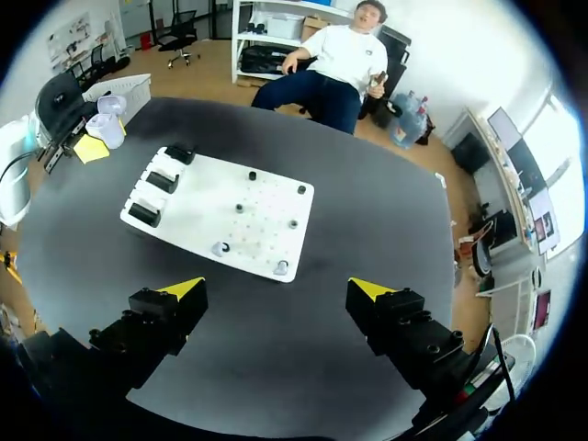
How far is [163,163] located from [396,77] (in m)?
2.09

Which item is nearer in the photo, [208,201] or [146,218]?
[146,218]

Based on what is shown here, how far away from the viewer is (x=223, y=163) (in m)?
0.31

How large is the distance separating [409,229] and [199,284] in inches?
14.53

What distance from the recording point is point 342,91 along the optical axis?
875 millimetres

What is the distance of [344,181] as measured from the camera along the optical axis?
33.9 centimetres

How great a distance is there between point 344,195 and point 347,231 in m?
0.07

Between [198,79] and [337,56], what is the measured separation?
63.43 inches

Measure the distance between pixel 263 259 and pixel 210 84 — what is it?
212.0 centimetres

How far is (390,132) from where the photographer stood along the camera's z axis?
1.63m

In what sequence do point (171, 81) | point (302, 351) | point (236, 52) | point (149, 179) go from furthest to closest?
point (171, 81)
point (236, 52)
point (149, 179)
point (302, 351)

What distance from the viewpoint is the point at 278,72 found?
1.53 meters

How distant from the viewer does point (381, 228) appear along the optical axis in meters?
0.31

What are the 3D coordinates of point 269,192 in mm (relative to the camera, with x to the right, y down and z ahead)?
(-21, -33, 299)

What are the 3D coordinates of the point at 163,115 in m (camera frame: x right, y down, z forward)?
(-0.285, -0.237, 0.357)

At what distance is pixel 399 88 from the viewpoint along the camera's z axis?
5.287 ft

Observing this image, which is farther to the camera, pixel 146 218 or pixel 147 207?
pixel 147 207

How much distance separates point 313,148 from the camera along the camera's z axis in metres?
0.36

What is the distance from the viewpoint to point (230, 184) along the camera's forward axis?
11.59 inches

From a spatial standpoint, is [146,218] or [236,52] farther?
[236,52]

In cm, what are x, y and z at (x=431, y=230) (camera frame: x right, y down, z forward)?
(32.0, 3.5, 33.1)

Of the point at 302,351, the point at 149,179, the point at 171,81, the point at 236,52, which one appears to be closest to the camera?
the point at 302,351

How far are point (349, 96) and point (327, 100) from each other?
129 mm
